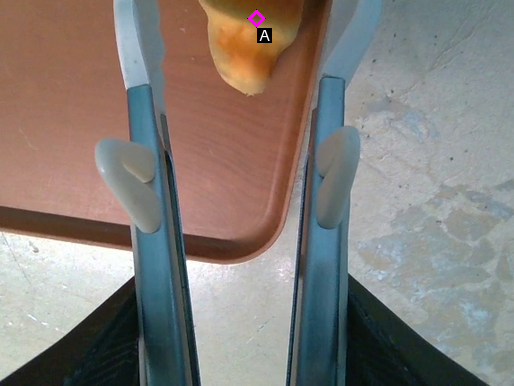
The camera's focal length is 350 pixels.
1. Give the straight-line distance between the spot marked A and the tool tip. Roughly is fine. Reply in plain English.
I'd put it at 11cm.
